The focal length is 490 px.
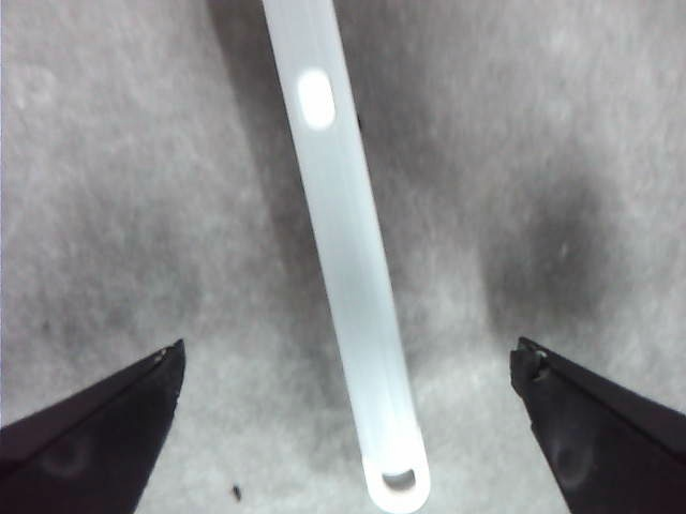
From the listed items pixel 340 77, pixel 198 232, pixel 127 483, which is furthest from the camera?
pixel 198 232

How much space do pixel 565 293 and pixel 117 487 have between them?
13.6cm

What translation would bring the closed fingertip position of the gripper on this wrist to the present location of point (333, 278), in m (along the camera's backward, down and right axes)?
(-0.010, -0.021, -0.005)

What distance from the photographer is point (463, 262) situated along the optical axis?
0.159 metres

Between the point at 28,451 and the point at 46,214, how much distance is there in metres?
0.101

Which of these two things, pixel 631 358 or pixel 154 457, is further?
pixel 631 358

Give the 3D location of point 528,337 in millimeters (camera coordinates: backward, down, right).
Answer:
(-159, 26, 58)

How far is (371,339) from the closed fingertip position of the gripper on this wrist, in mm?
12

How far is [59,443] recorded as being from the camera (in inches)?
3.26

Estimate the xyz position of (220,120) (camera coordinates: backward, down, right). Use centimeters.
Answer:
(-15.8, -4.5, -4.2)

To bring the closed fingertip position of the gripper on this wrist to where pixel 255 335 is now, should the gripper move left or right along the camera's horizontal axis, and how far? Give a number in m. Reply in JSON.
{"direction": "left", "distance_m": 0.031}

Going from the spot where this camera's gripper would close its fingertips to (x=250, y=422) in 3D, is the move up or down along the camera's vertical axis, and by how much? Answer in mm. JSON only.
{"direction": "down", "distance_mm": 26}

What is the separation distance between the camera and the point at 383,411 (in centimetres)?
14.6

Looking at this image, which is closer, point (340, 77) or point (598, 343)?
point (340, 77)

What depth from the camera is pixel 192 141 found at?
15.7 centimetres

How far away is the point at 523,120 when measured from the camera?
16.0cm

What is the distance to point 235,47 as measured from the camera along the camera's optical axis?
15.8cm

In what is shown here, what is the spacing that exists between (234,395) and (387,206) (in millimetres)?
79

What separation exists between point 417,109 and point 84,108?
107 millimetres

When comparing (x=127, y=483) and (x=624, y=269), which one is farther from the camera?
(x=624, y=269)

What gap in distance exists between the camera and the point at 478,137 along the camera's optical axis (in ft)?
0.522

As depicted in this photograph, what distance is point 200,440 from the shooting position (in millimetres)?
156

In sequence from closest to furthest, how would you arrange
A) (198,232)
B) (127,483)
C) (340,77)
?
1. (127,483)
2. (340,77)
3. (198,232)

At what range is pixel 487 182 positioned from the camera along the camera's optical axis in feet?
0.522

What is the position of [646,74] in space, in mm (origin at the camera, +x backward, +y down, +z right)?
(-161, -61, 97)

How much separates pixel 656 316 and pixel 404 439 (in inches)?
3.63
